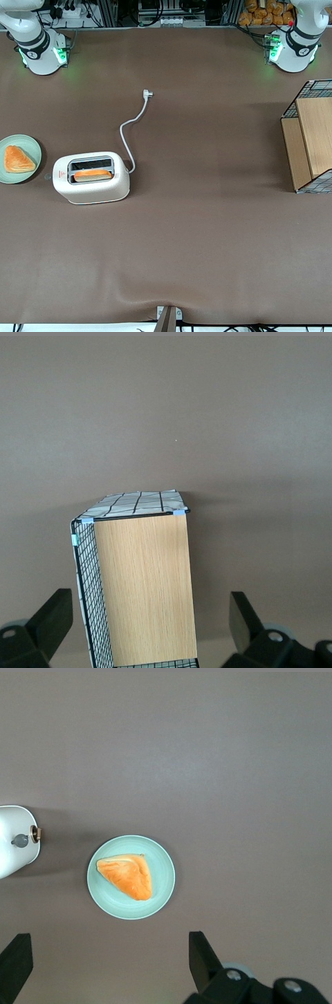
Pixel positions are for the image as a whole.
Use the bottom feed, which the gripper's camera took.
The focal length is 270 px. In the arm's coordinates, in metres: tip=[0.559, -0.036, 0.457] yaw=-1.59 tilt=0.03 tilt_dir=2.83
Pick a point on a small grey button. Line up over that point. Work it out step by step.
Small grey button: at (19, 840)
Where the gripper would land: (127, 830)
Offset right in the image ~ -0.190 m
Offset up in the image ~ 0.002 m
Image right, in the arm's axes = (cos(yaw), sin(yaw)) = (cos(-1.59), sin(-1.59)) = (-0.019, -1.000)
Image up, in the arm's axes = (-sin(yaw), cos(yaw)) = (1.000, -0.019)
Move = offset right * image right + offset up * image up = -0.190 * (-0.019, -1.000) + 0.002 * (1.000, -0.019) = (0.006, 0.190) m
Target = tip + move = (0.559, -0.036) + (0.006, 0.190) = (0.565, 0.154) m
Distance to move = sqrt(0.006**2 + 0.190**2) = 0.190 m
Lined up before the move (within 0.02 m)? 0.190 >= 0.02, so no
